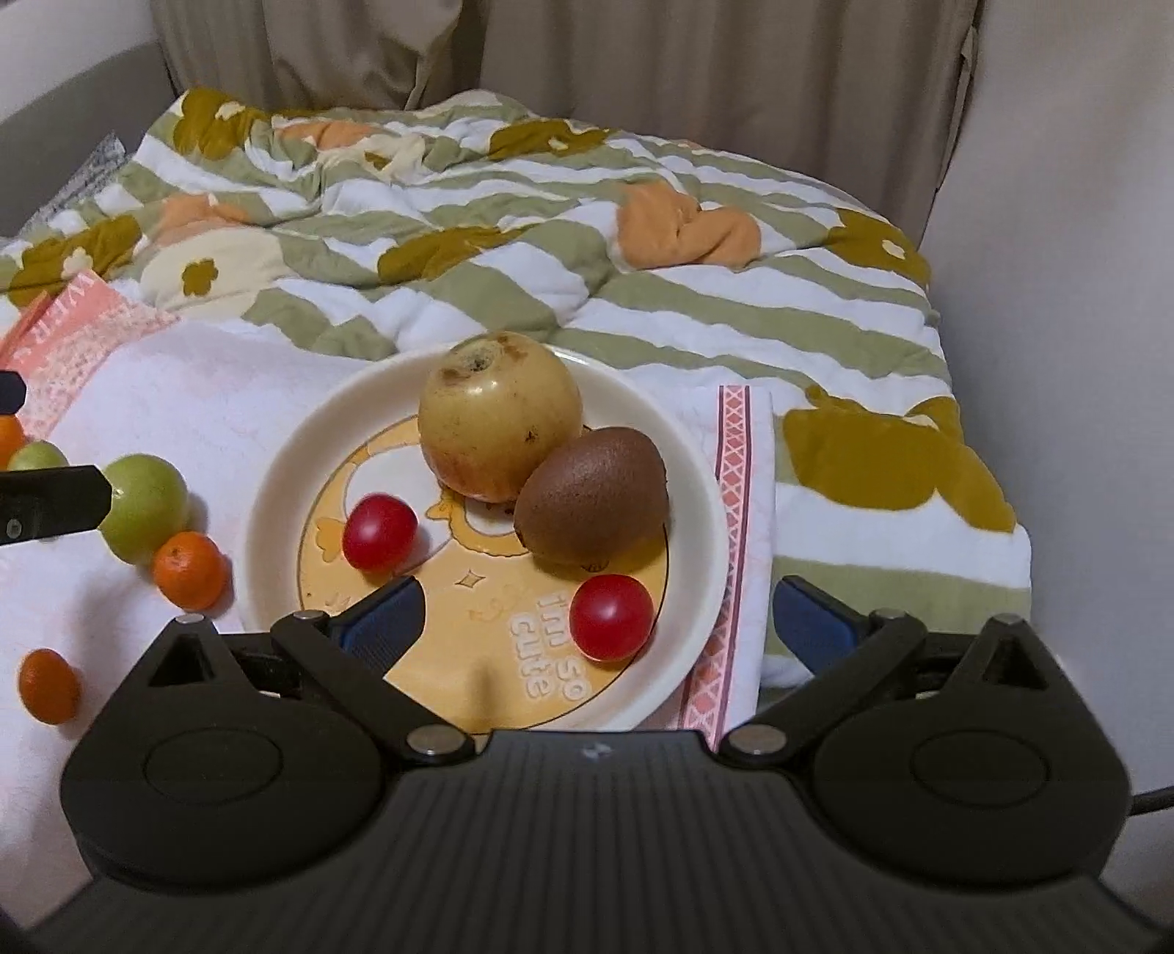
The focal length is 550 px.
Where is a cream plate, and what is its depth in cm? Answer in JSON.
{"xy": [495, 657], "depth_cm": 20.1}
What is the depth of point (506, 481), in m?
0.219
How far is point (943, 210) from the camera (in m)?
0.899
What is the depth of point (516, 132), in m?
0.956
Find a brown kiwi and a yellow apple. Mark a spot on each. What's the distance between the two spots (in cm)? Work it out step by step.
Brown kiwi: pixel (596, 498), depth ~ 20.2 cm
Yellow apple: pixel (499, 402), depth ~ 20.7 cm
Gap in the image plane ~ 5.2 cm
Depth gap = 20.7 - 20.2 = 0.5 cm
Straight-line distance = sqrt(gap in the image plane**2 + depth gap**2) = sqrt(5.2**2 + 0.5**2) = 5.2 cm
